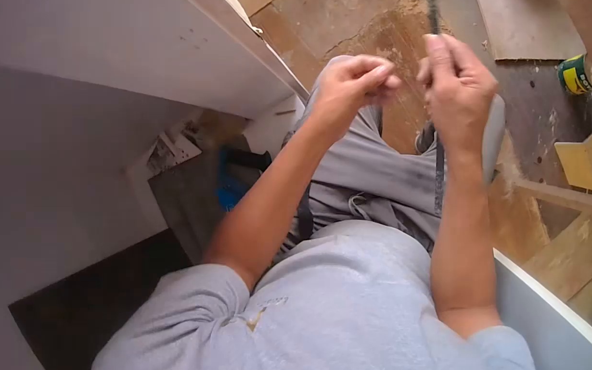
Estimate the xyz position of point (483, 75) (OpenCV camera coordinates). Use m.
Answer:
(0.195, -0.113, 0.250)

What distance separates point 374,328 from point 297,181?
0.226 metres

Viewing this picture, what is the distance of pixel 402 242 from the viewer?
0.459 metres

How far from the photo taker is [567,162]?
2.790 ft

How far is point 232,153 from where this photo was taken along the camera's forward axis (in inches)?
28.41

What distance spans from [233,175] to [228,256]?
345 millimetres

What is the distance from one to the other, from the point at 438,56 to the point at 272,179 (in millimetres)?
269

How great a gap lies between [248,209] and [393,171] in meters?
0.289

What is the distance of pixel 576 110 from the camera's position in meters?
0.812

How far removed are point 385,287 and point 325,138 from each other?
0.680 ft

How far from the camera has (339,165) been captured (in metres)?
0.566

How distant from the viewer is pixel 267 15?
1.077 m

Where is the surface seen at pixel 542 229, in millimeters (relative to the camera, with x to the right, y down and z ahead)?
(1111, 219, 987)

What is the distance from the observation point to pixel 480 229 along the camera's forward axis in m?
0.320

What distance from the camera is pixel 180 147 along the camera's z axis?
754 millimetres

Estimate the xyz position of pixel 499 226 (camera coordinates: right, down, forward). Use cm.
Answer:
(82.2, 17.8, 98.9)

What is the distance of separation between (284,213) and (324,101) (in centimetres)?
16.9

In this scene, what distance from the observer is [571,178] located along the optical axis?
2.827ft
